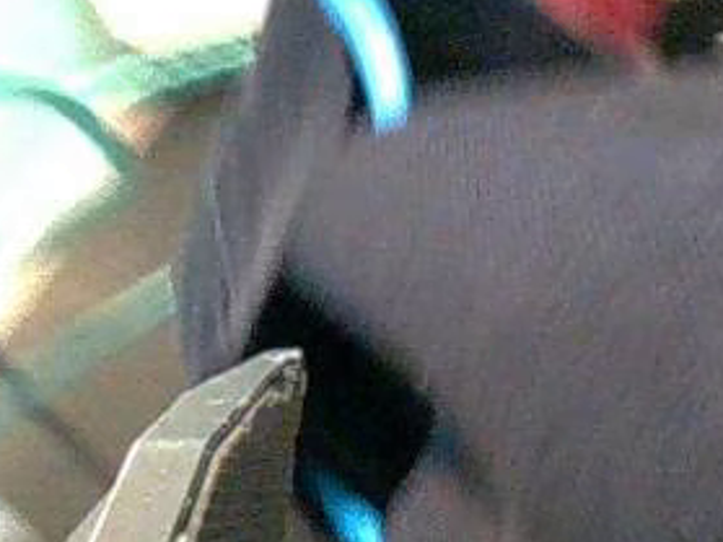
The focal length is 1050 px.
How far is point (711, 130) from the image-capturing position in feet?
0.295

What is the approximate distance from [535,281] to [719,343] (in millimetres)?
18

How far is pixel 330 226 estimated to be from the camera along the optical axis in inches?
4.37

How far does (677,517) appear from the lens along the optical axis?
79 mm

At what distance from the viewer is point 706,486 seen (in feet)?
0.254

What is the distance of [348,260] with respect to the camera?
0.109 m

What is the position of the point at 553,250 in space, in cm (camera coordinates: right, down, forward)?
(1.7, -0.2, 9.0)

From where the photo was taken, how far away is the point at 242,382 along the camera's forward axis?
10.4 cm

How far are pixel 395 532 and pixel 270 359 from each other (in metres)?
0.023

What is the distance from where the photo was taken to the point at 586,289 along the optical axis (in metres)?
0.087

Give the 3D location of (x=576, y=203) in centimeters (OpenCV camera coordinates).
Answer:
(1.9, -0.6, 9.0)

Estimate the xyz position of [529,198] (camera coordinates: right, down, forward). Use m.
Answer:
(0.015, -0.007, 0.094)

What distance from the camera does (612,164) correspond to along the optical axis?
3.58 inches

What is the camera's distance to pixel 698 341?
0.080m

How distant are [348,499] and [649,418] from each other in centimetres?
6.1
